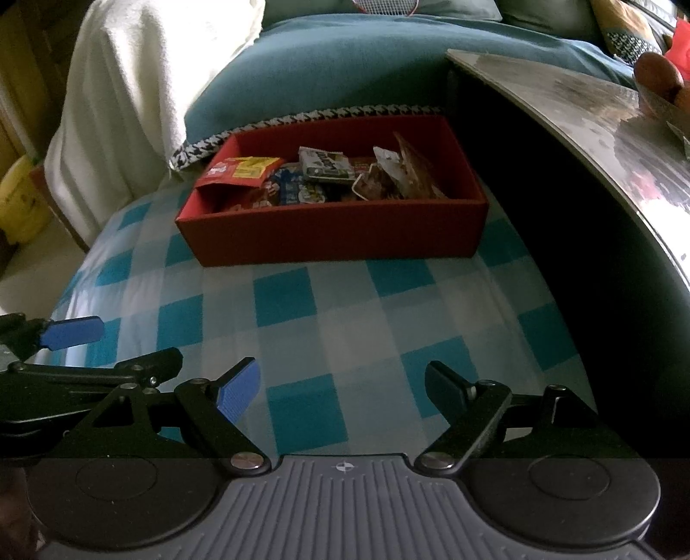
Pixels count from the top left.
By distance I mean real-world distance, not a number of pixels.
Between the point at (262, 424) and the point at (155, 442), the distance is 18.9 cm.
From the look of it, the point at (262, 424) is 23.1 cm from the camera.
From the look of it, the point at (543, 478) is 4.5 cm from the camera.
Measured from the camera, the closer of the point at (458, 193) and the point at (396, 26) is the point at (458, 193).
